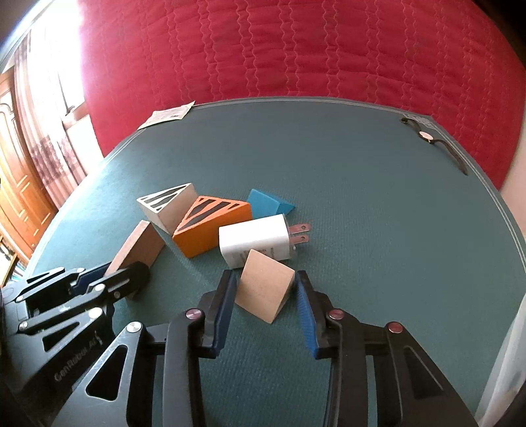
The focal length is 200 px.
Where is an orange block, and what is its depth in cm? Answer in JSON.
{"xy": [196, 235], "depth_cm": 13.8}
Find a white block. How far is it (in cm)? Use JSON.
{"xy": [165, 208], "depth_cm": 15.0}
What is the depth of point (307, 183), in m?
0.197
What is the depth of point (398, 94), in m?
0.344
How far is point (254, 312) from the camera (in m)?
0.117
